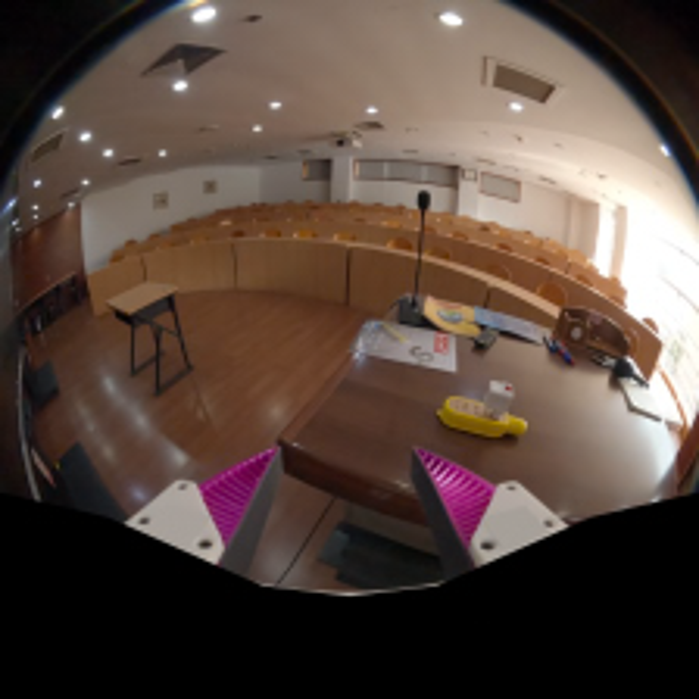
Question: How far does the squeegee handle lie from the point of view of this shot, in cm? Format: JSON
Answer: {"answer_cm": null}

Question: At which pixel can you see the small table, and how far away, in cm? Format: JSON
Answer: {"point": [148, 316], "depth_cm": 147.5}

